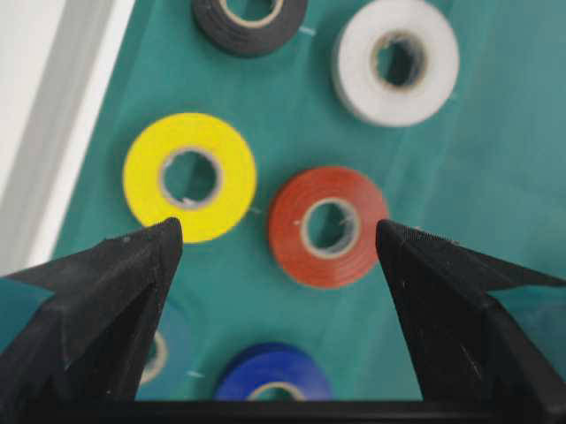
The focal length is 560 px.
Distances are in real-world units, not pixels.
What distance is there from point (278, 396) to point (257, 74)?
207 millimetres

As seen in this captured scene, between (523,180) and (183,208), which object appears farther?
(523,180)

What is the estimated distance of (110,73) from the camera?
0.996ft

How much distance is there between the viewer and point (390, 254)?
0.466ft

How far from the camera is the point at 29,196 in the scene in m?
0.334

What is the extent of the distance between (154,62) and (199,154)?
0.198ft

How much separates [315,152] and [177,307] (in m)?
0.129

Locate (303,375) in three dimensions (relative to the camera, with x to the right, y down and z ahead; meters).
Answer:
(0.018, 0.105, 0.353)

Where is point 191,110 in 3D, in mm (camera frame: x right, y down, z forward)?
(-50, -59, 340)

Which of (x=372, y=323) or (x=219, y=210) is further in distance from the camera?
(x=372, y=323)

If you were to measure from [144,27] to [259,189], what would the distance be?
11.8 cm

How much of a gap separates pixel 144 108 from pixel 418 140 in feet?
0.578

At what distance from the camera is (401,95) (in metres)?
0.343

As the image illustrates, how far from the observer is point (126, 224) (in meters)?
0.340

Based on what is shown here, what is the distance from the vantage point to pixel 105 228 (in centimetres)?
33.8

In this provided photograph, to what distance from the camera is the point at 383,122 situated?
34.4 centimetres

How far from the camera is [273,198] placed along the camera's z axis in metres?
0.353

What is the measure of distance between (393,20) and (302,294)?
179mm

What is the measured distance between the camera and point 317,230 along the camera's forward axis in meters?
0.360

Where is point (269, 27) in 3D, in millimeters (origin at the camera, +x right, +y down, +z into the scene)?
(-3, -105, 325)
